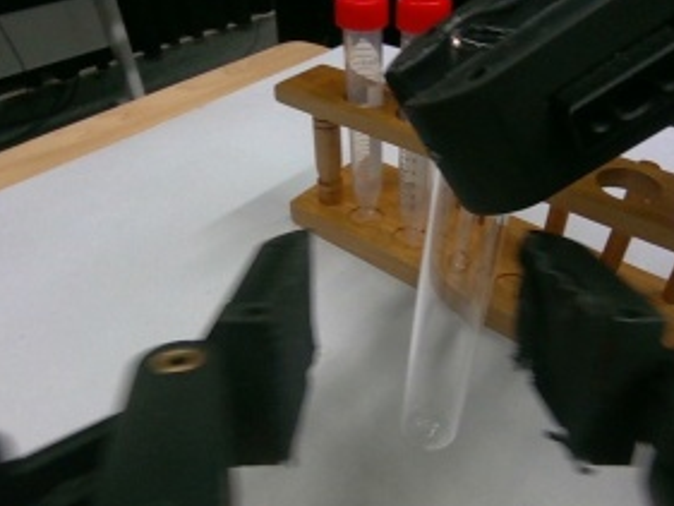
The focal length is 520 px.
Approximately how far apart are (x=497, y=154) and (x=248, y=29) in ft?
8.449

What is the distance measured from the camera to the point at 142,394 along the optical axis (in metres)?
0.065

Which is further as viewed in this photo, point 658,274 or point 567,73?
point 658,274

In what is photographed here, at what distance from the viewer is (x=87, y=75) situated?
2066 millimetres

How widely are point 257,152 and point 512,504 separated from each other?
28.0 centimetres

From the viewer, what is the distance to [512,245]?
0.263 m

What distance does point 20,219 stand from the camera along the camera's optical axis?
1.079ft

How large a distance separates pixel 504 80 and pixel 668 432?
53 millimetres

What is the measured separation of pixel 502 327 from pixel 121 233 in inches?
8.71

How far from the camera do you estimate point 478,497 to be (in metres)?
0.184

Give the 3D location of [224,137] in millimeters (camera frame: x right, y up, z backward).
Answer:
(-83, 86, -395)

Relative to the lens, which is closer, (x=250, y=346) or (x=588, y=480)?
(x=250, y=346)

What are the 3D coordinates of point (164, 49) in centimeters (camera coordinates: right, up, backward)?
(-71.4, 84.7, -220.8)

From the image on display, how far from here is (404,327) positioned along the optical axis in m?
0.247

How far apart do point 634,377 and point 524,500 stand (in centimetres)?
13.4

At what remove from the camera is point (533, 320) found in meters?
0.093

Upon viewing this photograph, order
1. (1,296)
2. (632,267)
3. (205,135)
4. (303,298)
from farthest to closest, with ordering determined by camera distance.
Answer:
(205,135) > (1,296) > (632,267) > (303,298)

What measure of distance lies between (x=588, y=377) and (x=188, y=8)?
8.076ft

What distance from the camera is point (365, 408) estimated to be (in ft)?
0.705

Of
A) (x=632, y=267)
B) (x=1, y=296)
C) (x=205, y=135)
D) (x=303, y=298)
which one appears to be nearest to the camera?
(x=303, y=298)

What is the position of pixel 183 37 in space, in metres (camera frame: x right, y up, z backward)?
(-0.647, 0.915, -2.248)

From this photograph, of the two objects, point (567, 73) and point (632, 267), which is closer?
point (567, 73)

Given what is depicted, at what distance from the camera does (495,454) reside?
19.6cm
